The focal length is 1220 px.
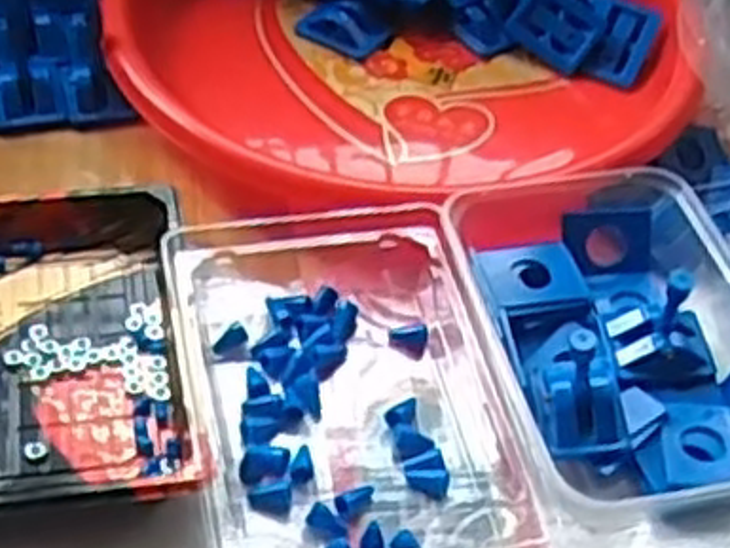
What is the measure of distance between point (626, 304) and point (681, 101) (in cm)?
12.3

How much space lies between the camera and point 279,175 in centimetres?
55.2

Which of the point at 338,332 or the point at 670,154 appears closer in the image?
the point at 338,332

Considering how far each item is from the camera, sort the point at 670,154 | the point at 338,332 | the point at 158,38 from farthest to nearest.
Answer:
1. the point at 158,38
2. the point at 670,154
3. the point at 338,332

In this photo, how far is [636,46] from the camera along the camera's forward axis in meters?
0.647

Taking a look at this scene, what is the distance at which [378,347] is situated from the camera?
20.14 inches

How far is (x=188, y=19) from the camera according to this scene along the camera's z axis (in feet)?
2.163

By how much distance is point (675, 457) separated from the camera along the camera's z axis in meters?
0.463

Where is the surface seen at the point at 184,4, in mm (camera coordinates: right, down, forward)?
(-97, -146, 666)

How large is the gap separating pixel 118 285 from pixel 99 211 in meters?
0.037

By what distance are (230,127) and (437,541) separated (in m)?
0.258

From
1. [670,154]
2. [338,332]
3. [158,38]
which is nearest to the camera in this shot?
[338,332]

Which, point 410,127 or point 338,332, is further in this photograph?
point 410,127

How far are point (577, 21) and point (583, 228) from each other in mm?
158

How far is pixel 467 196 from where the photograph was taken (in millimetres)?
528

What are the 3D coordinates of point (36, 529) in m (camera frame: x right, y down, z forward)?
(-0.120, 0.093, 0.443)

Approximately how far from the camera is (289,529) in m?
0.445

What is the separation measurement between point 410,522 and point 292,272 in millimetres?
139

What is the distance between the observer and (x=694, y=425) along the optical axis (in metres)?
0.473

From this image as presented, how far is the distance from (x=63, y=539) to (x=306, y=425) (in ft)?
0.331

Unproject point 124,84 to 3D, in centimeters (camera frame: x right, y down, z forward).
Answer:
(-11.3, -8.9, 57.5)

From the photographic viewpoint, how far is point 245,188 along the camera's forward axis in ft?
1.833
